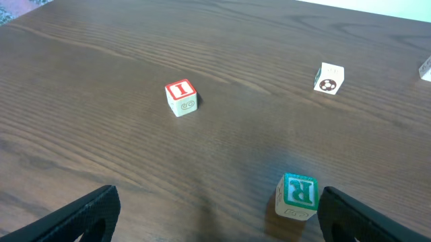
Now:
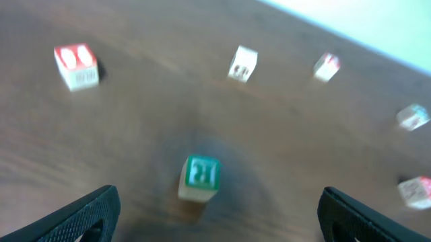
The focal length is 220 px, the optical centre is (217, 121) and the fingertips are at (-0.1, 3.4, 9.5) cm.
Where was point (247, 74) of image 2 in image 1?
[335, 88]
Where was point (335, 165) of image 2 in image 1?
out of view
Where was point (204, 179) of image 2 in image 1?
[303, 197]
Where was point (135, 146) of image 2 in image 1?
[231, 164]
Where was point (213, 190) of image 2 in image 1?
[313, 209]
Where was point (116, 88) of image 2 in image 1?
[212, 113]
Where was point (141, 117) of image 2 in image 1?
[234, 138]
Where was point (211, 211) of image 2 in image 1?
[310, 231]
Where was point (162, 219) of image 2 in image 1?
[262, 234]
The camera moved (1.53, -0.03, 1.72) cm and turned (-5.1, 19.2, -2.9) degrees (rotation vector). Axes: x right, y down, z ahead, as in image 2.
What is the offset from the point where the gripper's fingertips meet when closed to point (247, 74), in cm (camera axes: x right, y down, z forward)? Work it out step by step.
Match in image 1: (335, 88)
Lens distortion: small
Corrected for the turn = (335, 88) rotated by (5.1, -19.2, 2.9) degrees = (255, 76)
Disparity in x = 255 − 247 = 8 px, too small to triangulate
Depth by eye ≈ 31.9 cm
Right of the camera = (x − centre x) × depth / focal length = (247 − 217) × 31.9 / 220 = 4.3 cm
Down from the camera = (y − centre y) × depth / focal length = (74 − 121) × 31.9 / 220 = -6.8 cm
From the fingertips = (right, down, depth) − fingertips = (4.3, -6.8, 31.9) − (-0.1, 3.4, 9.5) = (4.4, -10.2, 22.4) cm
Between the fingers? no
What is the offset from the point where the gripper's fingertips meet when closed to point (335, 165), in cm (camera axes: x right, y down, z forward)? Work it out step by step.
Match in image 1: out of view, so can't triangulate
Depth by eye ≈ 29.1 cm
Right of the camera ≈ 15.7 cm
Down from the camera ≈ 6.0 cm
From the fingertips = (right, down, depth) − fingertips = (15.7, 6.0, 29.1) − (-0.1, 3.4, 9.5) = (15.8, 2.6, 19.6) cm
Between the fingers? no
